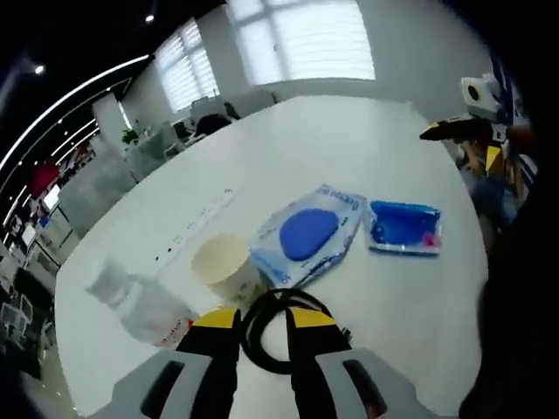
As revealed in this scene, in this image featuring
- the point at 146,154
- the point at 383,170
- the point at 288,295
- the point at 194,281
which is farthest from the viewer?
the point at 146,154

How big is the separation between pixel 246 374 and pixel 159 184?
0.72m

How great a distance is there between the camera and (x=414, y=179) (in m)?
0.34

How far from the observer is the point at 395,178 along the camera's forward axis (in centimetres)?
35.8

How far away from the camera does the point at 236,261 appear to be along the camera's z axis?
0.640 feet

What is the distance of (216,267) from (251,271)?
0.136 ft

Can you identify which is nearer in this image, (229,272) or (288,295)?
(229,272)

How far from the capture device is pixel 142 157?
1495mm

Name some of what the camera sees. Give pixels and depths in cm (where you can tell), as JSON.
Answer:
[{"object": "clear plastic bottle", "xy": [140, 300]}, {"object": "cream paper cup", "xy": [223, 262], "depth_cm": 19.7}, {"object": "white-and-blue wipes pack", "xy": [308, 234], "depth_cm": 28.4}, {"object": "coiled black cable", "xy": [278, 326]}, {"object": "white tabletop", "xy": [349, 148], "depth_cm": 49.3}]

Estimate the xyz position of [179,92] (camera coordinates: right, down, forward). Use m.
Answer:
(-1.813, -2.527, 2.627)

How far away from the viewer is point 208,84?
226.4cm

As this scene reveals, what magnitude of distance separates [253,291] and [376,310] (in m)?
0.16

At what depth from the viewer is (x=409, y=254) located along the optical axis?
22.7cm

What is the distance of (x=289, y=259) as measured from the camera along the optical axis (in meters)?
0.26

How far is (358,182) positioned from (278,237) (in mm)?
228

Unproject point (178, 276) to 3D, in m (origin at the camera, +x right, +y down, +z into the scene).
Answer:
(-0.170, 0.100, 0.295)

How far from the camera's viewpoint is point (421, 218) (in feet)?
0.73

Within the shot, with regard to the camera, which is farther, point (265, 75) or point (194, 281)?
point (265, 75)
